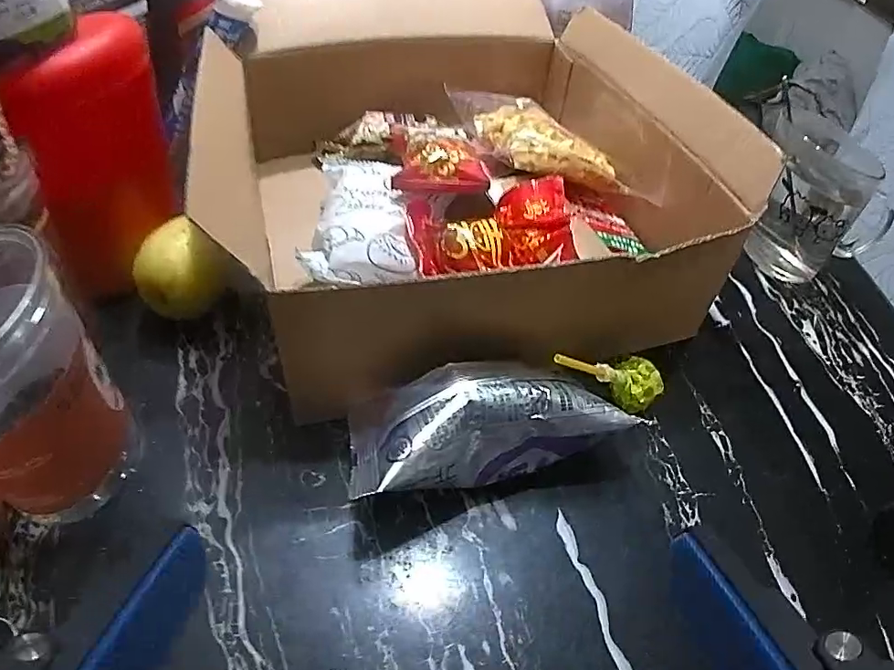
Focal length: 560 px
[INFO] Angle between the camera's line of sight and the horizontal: 49 degrees
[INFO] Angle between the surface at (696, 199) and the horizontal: 88 degrees
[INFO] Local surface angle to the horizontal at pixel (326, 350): 88 degrees
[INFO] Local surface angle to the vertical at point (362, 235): 67 degrees
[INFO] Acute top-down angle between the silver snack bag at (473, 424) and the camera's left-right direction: 14 degrees
